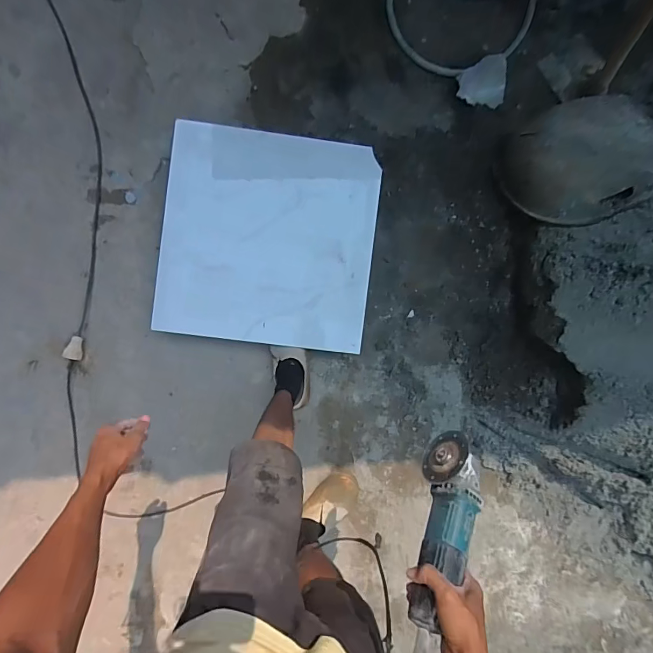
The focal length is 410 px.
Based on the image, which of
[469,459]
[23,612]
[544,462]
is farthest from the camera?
[544,462]

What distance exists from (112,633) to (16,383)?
78.6cm

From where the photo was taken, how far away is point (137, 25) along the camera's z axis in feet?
3.896

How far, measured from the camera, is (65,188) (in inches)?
46.93

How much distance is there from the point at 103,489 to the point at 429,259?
1.040 meters

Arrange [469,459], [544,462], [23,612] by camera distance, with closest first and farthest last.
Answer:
1. [23,612]
2. [469,459]
3. [544,462]

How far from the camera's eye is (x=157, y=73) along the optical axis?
3.897 feet

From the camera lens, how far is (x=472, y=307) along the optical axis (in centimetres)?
124.7

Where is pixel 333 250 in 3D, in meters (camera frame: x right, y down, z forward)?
(0.020, -0.212, 1.154)

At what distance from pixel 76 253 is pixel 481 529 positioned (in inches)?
57.56

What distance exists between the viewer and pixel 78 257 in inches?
46.93

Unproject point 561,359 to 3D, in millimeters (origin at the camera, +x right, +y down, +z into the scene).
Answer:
(641, 89, 1122)

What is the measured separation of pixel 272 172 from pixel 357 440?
0.812m

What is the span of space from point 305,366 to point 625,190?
92.4 centimetres

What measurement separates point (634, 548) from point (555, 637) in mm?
360

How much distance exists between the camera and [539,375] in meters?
1.180

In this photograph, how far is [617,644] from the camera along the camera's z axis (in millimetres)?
1240

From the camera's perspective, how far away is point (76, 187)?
3.923 ft

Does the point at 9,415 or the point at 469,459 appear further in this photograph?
the point at 9,415

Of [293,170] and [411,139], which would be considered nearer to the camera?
[293,170]

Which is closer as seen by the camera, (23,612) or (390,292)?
(23,612)

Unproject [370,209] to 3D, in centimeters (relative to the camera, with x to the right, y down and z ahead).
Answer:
(12.3, -32.5, 114.0)

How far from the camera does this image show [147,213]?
1211mm
